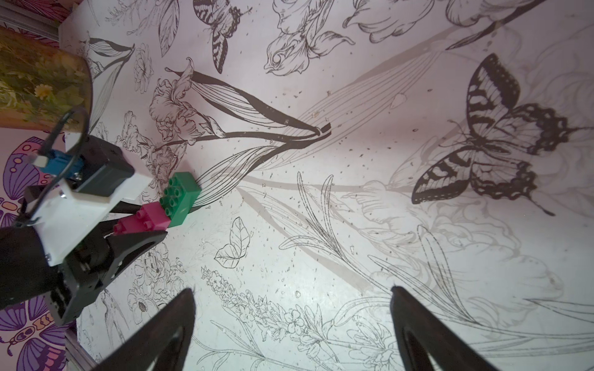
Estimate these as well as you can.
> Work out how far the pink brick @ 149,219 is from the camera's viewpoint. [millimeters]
247 mm
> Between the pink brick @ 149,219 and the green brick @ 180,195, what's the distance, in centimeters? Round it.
5 cm
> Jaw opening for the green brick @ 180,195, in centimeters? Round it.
4 cm
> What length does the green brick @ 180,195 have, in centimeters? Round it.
6 cm
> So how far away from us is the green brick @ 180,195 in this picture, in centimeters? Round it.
25 cm
